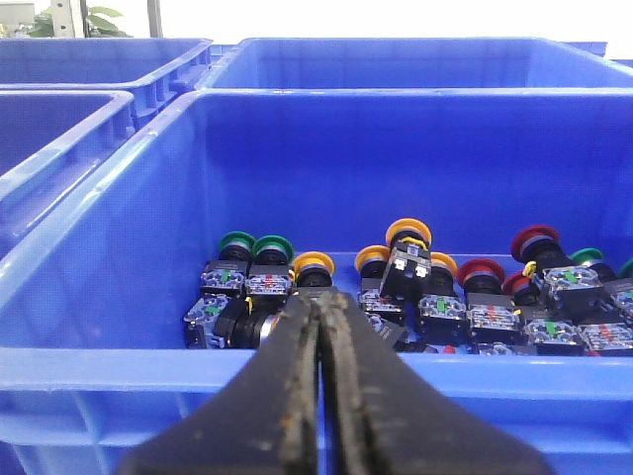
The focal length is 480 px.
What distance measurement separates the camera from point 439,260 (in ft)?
1.367

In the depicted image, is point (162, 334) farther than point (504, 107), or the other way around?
point (504, 107)

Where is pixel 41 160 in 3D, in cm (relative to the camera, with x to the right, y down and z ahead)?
(-16.0, -3.2, 28.3)

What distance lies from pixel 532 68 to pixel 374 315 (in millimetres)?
494

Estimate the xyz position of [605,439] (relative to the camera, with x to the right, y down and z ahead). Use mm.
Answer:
(90, 70, 151)

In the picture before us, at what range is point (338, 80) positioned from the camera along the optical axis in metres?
0.701

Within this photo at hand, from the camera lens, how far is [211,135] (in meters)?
0.420

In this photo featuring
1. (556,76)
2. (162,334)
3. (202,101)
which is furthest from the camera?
(556,76)

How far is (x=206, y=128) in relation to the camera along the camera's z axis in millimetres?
417

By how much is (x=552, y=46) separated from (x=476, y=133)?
308 mm

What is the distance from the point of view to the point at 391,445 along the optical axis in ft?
0.197

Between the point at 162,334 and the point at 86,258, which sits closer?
the point at 86,258

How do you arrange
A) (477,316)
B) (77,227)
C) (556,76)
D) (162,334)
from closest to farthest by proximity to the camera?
(77,227) < (162,334) < (477,316) < (556,76)

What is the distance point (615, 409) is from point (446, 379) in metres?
0.054

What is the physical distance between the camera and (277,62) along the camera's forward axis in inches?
27.18

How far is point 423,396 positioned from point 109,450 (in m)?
0.126

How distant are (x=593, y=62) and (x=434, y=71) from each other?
21.4 cm

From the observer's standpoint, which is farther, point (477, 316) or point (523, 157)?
point (523, 157)

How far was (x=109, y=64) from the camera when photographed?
69.0 cm

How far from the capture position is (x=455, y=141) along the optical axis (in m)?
0.426

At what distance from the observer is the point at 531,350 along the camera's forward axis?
1.094 feet

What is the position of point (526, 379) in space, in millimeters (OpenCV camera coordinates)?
(59, 46, 138)
